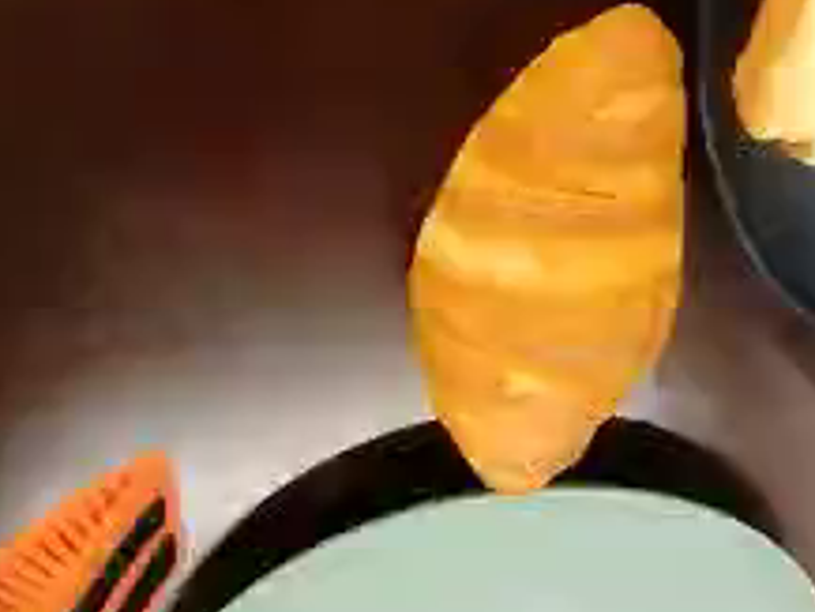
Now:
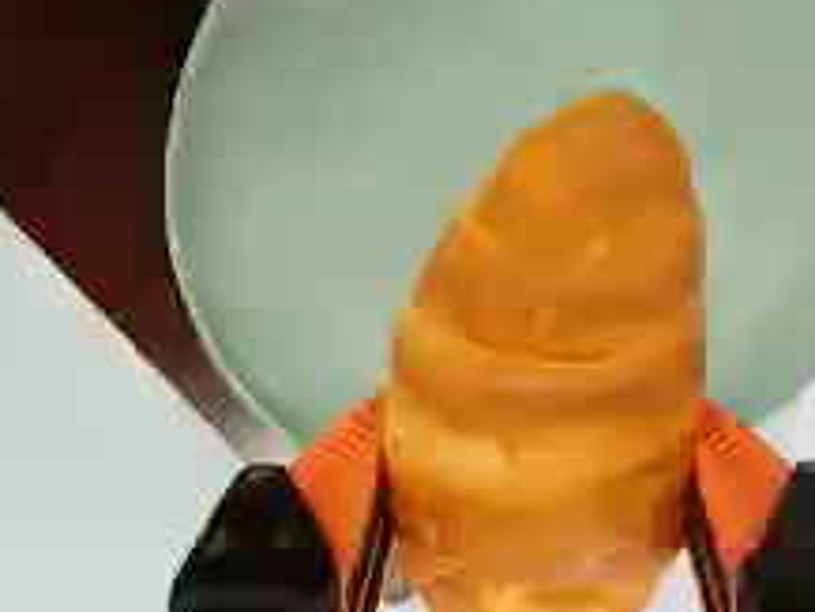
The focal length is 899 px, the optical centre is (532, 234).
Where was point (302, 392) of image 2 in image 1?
out of view
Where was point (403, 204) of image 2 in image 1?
out of view
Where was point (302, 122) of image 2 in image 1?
out of view
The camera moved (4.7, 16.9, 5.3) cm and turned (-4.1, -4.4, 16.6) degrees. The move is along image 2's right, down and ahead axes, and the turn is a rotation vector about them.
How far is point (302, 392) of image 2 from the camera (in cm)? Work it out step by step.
Same point in image 1: out of view, so can't triangulate
Estimated depth: about 29.8 cm
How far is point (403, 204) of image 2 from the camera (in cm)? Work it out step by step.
Same point in image 1: out of view, so can't triangulate
Estimated depth: about 28.5 cm
